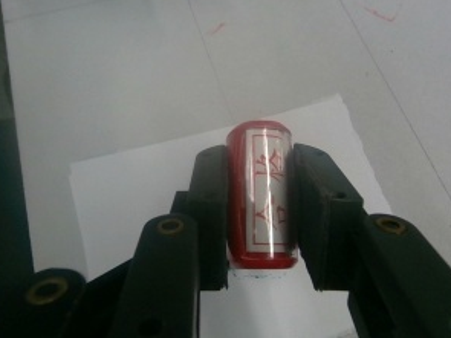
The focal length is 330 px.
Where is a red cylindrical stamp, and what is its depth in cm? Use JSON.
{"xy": [259, 141], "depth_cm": 9.6}
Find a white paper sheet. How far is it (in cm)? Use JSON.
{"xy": [126, 182], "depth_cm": 15.9}
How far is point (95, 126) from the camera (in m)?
0.169
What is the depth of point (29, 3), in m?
0.194
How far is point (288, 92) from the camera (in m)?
0.182
